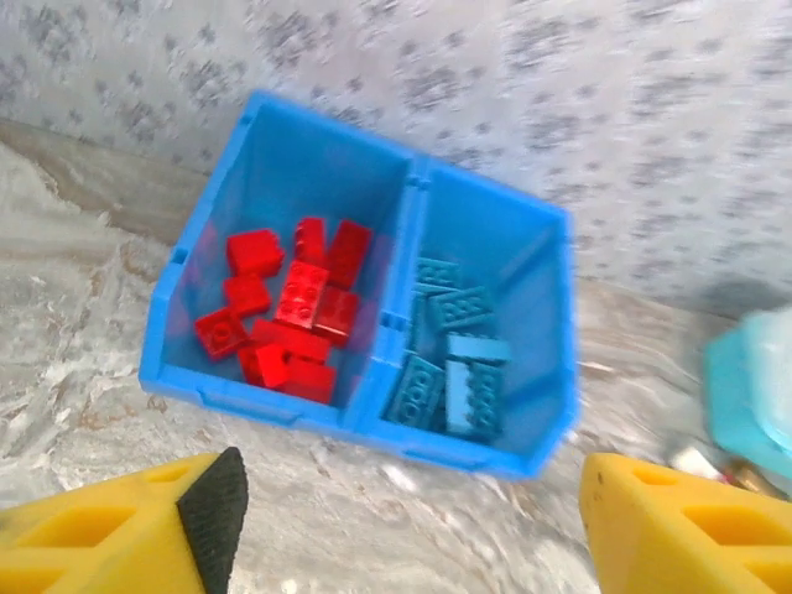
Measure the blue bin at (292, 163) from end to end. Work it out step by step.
True span ≈ 29.9 cm
Opposite edges: (182, 235), (573, 346)
Span in pixels = √((573 - 182)² + (346 - 235)²) = 406 px
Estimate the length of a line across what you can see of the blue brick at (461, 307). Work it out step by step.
True span ≈ 3.6 cm
Opposite edges: (458, 291), (465, 325)
Span in pixels = √((465 - 458)² + (325 - 291)²) = 35 px
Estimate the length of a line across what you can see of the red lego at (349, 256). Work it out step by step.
True span ≈ 3.4 cm
Opposite edges: (329, 247), (362, 262)
Span in pixels = √((362 - 329)² + (262 - 247)²) = 36 px
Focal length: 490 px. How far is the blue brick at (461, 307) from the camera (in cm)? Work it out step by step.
Distance from the camera = focal length · true span / span in pixels = 490 · 3.6 / 35 = 50.4 cm
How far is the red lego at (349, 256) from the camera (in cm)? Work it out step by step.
Distance from the camera = focal length · true span / span in pixels = 490 · 3.4 / 36 = 46.3 cm
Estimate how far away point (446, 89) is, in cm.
39.6
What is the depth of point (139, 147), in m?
0.468
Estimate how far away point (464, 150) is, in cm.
44.8
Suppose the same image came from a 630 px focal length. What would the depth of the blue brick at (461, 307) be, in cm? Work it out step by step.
Distance from the camera = focal length · true span / span in pixels = 630 · 3.6 / 35 = 64.8 cm
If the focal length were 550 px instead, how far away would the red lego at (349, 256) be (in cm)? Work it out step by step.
Distance from the camera = focal length · true span / span in pixels = 550 · 3.4 / 36 = 51.9 cm
